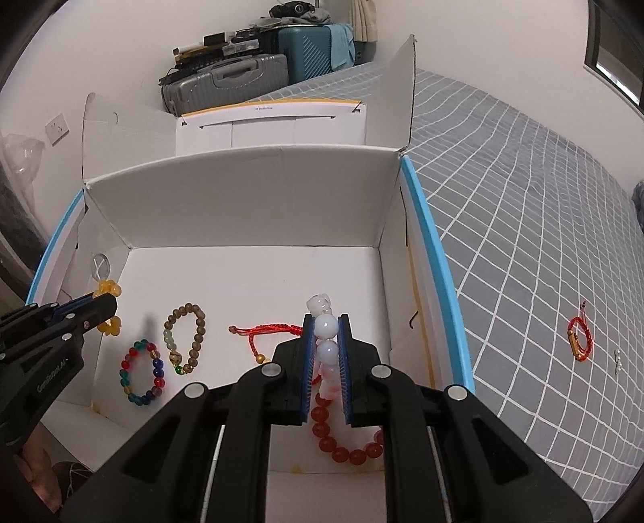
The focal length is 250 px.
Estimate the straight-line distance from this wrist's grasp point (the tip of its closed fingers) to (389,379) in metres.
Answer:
0.06

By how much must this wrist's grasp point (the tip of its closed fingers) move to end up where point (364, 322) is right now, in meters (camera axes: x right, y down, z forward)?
(0.031, 0.018, 0.087)

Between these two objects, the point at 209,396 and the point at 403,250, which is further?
the point at 403,250

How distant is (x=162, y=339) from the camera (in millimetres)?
197

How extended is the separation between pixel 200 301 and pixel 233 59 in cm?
87.1

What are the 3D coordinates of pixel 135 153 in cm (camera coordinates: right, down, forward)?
(-27.6, -15.6, 24.7)

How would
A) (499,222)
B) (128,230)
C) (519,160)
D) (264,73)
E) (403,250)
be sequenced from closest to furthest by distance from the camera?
(403,250) → (128,230) → (499,222) → (519,160) → (264,73)

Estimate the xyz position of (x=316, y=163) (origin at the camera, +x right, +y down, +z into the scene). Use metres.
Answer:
(-0.009, -0.075, 0.179)

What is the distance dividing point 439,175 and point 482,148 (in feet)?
0.85

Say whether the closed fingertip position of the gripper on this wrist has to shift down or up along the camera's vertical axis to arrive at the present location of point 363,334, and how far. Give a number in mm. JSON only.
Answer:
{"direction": "down", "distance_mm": 28}

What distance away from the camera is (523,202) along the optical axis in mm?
363

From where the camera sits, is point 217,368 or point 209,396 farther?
point 217,368

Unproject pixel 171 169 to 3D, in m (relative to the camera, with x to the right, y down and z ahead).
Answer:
(-0.136, -0.080, 0.172)

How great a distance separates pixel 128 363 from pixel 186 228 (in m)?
0.16

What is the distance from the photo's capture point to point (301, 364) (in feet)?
0.26

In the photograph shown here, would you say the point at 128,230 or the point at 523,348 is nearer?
the point at 523,348

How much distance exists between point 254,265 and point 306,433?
169mm

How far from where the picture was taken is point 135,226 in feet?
0.73

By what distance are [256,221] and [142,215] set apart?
0.447ft

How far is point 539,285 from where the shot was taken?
244mm

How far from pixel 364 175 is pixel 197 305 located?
0.630 ft

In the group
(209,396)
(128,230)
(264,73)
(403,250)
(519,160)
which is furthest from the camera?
(264,73)

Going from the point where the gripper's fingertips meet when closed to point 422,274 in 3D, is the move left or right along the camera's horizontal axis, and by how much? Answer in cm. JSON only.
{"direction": "right", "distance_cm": 5.2}

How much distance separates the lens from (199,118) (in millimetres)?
342

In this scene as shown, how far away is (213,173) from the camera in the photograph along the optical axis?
0.18 m

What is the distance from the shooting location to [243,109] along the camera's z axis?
34.3 cm

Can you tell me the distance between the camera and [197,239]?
0.822 feet
